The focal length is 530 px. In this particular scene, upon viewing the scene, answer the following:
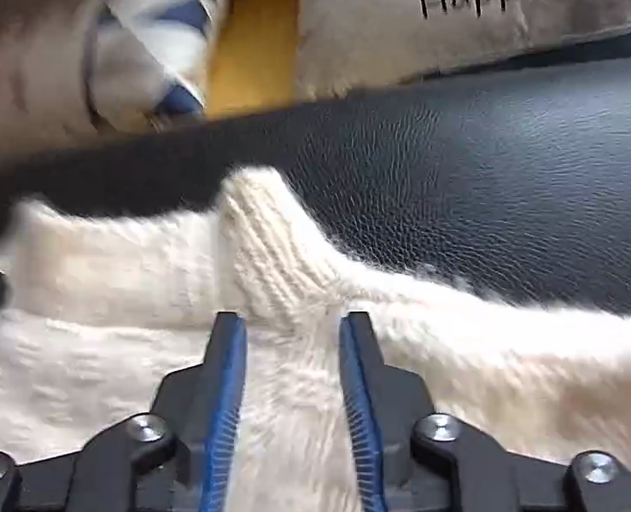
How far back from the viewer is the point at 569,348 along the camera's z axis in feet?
0.403

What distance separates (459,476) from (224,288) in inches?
4.39

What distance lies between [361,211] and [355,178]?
14 millimetres

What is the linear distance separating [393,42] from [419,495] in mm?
414

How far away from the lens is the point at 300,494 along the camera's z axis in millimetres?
132

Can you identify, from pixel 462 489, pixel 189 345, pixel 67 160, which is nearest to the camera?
pixel 462 489

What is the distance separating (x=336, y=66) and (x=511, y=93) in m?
0.298

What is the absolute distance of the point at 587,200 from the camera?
0.480ft

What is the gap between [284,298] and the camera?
159mm

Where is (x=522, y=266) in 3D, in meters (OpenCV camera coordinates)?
(0.060, 0.004, 0.146)

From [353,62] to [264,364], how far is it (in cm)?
35.2

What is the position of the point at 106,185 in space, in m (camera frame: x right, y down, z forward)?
(-0.097, -0.031, 0.230)

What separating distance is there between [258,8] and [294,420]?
556 mm

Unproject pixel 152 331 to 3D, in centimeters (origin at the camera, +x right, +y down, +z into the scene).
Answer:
(-5.6, 2.7, 17.6)

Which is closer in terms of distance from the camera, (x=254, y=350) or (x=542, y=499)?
(x=542, y=499)

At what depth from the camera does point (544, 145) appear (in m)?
0.160

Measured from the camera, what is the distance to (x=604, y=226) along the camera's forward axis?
14.0 cm

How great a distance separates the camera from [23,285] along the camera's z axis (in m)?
0.197

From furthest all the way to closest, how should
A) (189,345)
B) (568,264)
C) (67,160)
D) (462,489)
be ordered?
1. (67,160)
2. (189,345)
3. (568,264)
4. (462,489)

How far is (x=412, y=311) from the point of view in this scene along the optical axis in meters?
0.142

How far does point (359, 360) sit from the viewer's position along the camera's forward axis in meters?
0.106

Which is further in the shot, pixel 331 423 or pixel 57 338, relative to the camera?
pixel 57 338

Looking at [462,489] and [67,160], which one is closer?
[462,489]
